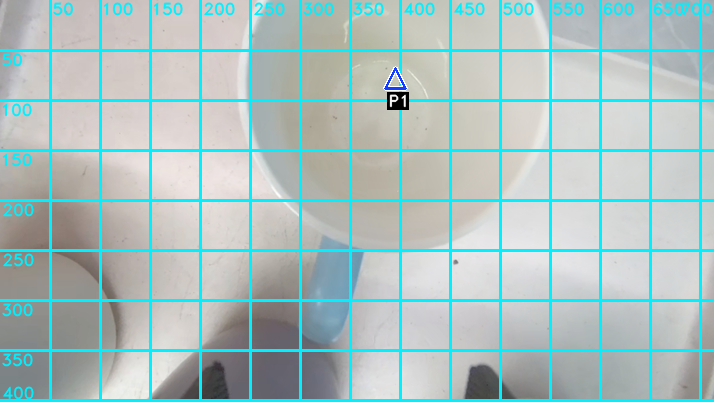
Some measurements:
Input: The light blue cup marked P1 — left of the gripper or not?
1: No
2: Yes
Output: 1
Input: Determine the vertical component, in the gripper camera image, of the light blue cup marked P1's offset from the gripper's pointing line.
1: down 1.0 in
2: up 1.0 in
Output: 2
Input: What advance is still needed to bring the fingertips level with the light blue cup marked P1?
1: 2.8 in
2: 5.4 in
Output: 2
